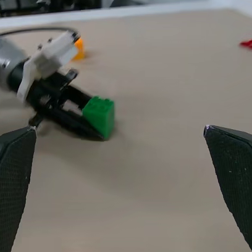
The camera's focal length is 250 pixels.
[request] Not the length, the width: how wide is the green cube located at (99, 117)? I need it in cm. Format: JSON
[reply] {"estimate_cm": 4.6}
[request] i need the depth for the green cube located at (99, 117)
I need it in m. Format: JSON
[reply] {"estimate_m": 0.298}
